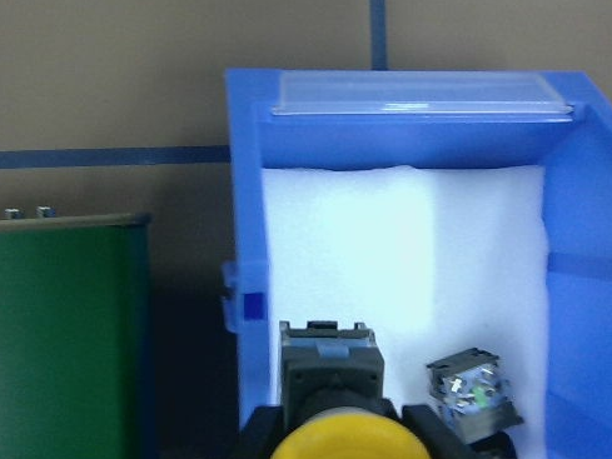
Between the spot at column 456, row 442 and the spot at column 13, row 362, the one lying at greater depth is the spot at column 13, row 362.
The estimated depth of the spot at column 571, row 335 from the camera is 0.324 m.
Comparing how far the spot at column 372, row 395 and the spot at column 252, row 65 are from the camera, the nearer is the spot at column 372, row 395.
